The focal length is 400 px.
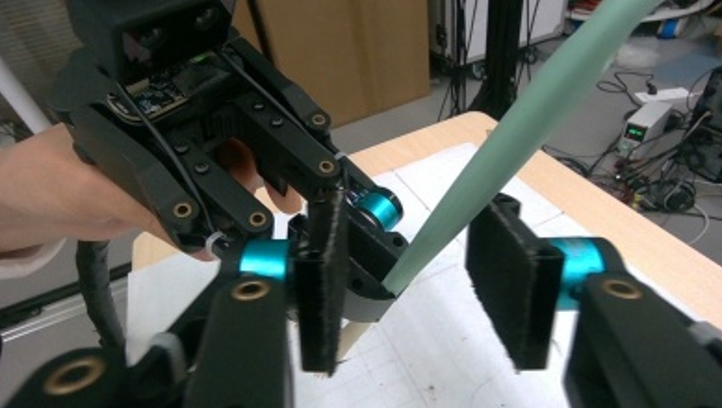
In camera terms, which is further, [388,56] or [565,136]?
[388,56]

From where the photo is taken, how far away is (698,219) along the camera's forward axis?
123.9 centimetres

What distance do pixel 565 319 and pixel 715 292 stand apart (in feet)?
0.497

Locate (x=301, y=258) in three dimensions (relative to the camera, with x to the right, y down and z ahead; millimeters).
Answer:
(-11, 10, 73)

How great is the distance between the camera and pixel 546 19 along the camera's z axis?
217.1 centimetres

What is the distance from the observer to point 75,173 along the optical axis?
143 mm

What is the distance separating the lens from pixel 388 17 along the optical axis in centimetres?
177.7

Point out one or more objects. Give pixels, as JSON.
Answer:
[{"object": "green handle", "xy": [522, 125]}]

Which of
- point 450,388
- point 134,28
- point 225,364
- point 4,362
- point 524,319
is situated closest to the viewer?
point 225,364

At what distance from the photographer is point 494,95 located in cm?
137.4

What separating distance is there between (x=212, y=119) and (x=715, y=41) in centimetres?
284.3

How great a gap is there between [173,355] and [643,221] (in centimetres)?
54.0

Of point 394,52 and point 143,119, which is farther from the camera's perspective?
point 394,52

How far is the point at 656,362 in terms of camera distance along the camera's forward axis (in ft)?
0.167

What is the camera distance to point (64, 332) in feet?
4.066

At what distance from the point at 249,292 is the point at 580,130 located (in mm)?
1920

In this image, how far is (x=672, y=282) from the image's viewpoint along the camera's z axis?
1.272 feet

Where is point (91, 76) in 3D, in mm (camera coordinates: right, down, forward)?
(-89, -42, 135)
